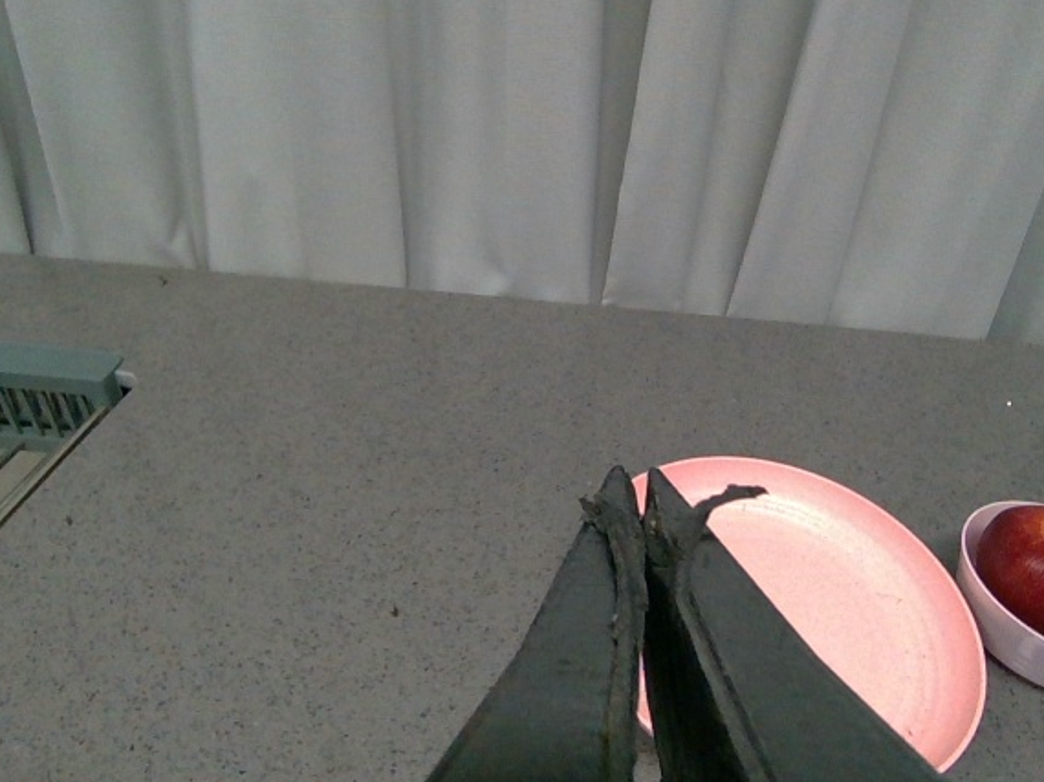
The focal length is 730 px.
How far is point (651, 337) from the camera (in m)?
0.692
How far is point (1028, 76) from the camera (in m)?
0.598
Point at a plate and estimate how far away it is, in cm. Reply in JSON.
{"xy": [854, 597], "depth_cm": 44.0}
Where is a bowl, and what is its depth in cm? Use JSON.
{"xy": [1033, 651], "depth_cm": 39.0}
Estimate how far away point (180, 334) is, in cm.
64.5
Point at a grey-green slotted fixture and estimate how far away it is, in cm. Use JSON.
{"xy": [37, 401], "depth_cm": 59.0}
